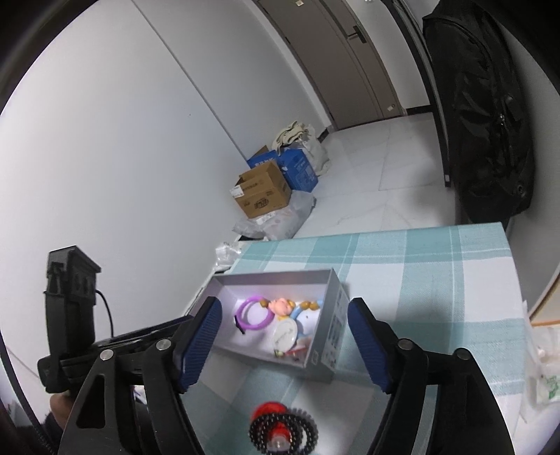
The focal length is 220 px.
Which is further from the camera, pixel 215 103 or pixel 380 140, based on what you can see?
pixel 380 140

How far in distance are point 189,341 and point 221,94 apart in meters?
1.52

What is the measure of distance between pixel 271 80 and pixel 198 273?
1.69 m

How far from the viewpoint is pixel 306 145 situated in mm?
1347

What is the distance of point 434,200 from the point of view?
0.80 m

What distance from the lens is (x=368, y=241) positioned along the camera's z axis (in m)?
0.28

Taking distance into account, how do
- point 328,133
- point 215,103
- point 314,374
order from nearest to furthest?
point 314,374, point 215,103, point 328,133

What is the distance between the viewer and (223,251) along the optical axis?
3.596 feet

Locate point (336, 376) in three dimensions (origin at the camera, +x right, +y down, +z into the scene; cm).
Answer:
(4.8, 12.6, 17.3)

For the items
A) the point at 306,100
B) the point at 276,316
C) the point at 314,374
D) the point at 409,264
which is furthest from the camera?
the point at 306,100

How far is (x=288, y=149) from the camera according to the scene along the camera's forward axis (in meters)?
1.36

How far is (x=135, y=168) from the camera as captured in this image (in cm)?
77.7

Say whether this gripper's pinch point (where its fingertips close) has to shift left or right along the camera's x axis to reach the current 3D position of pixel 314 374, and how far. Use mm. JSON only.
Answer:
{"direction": "right", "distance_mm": 22}

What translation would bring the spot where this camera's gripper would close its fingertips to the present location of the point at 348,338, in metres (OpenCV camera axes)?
(0.064, 0.061, 0.069)

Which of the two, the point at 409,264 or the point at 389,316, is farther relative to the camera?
the point at 409,264

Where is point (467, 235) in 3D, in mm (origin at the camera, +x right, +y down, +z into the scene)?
(220, -10, 192)

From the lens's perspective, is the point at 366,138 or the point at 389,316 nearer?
the point at 389,316

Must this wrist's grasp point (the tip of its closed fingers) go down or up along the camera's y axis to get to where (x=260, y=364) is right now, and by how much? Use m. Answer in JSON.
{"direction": "down", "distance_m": 0.084}

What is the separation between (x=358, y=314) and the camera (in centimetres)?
9.9

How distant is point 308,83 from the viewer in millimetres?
1876

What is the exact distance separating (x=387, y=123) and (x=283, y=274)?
216.2 centimetres

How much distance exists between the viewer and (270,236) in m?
1.07

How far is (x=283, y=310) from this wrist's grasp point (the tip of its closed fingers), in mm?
123

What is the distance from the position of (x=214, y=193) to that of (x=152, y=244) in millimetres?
448

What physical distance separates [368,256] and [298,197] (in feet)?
3.21

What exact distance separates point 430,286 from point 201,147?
1.21 metres

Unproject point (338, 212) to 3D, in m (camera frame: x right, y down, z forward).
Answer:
(0.279, -0.161, 1.093)
